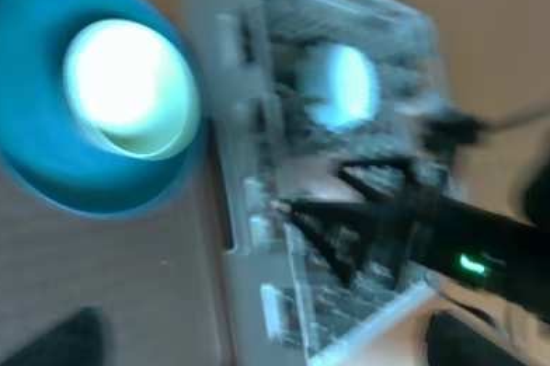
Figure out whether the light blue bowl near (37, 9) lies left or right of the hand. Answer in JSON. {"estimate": "left"}
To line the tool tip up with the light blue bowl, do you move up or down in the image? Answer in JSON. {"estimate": "up"}
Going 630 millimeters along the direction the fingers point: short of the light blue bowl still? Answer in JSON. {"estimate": false}
